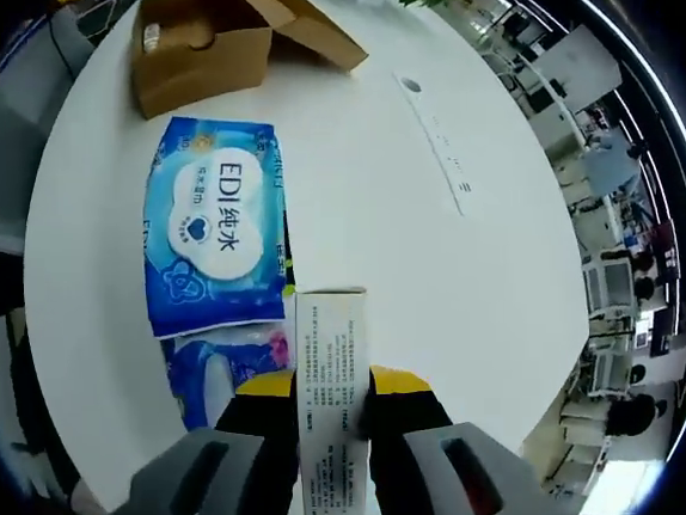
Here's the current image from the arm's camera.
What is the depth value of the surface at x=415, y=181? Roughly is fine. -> 12 inches
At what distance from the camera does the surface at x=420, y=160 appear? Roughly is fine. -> 12 inches
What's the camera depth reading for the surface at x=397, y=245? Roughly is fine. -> 10 inches
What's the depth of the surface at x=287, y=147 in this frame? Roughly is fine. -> 10 inches
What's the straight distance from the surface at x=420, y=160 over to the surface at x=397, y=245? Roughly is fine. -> 5 inches
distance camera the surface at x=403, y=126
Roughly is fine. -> 12 inches
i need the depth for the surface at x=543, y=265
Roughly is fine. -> 15 inches
